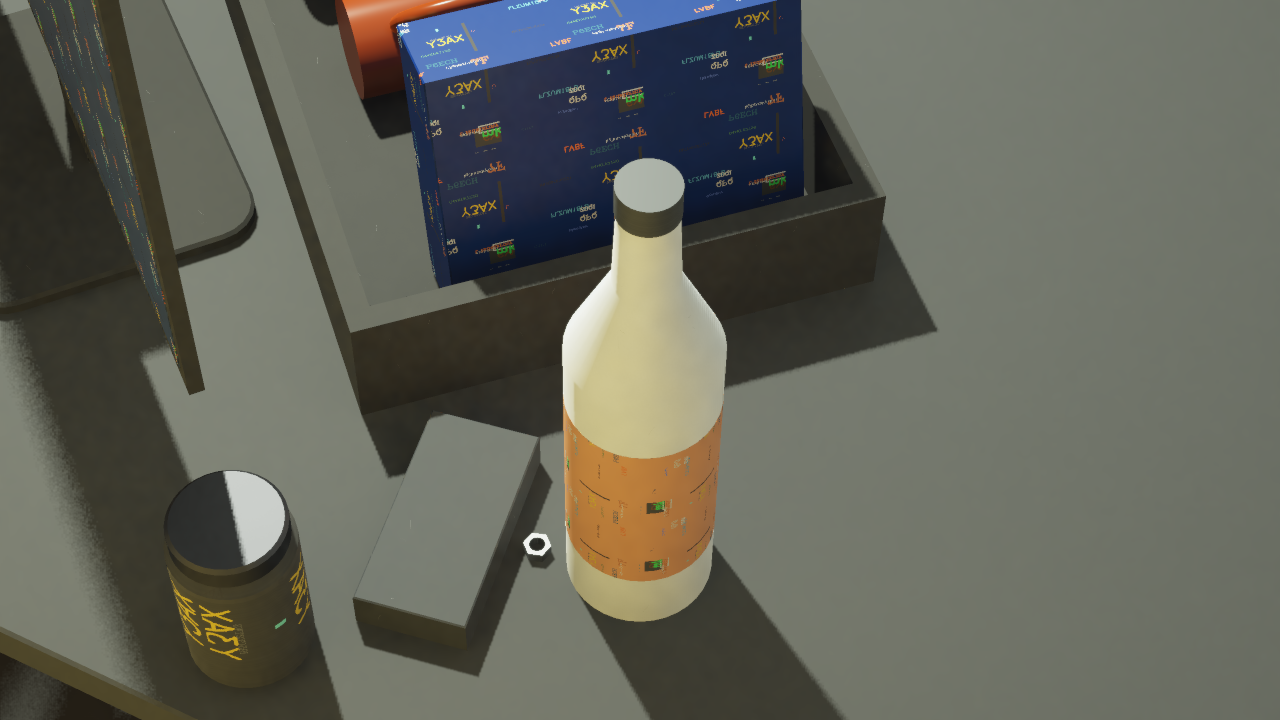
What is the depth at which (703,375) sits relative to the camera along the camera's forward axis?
1.110 meters

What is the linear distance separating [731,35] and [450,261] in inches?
7.57

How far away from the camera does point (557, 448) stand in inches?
51.96

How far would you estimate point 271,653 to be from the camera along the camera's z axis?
1.204 m

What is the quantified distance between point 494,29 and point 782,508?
294 mm

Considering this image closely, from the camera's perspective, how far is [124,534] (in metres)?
1.284

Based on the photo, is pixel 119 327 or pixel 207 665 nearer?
pixel 207 665

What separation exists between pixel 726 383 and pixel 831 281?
0.088 m

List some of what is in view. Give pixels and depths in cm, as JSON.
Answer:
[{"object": "jar", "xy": [239, 578], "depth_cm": 114.6}, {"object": "box", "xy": [589, 109], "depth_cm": 127.6}]

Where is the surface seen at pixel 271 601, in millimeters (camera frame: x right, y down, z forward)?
(-176, 115, 1170)

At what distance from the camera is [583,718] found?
1224 millimetres

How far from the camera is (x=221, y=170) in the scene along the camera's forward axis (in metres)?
1.419

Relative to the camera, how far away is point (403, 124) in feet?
4.762

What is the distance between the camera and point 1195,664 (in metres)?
1.247

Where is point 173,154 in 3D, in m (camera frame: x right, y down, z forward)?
(-0.272, -0.120, 1.426)

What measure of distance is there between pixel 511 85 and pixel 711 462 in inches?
8.97

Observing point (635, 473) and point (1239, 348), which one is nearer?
point (635, 473)

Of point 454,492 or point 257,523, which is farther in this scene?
point 454,492
